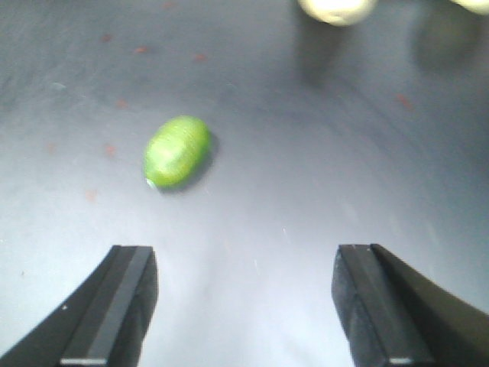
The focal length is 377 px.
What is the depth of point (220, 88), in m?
0.450
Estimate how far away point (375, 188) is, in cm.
40.6
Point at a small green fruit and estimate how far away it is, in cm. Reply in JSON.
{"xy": [178, 150], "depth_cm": 37.1}
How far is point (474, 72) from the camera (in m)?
0.463
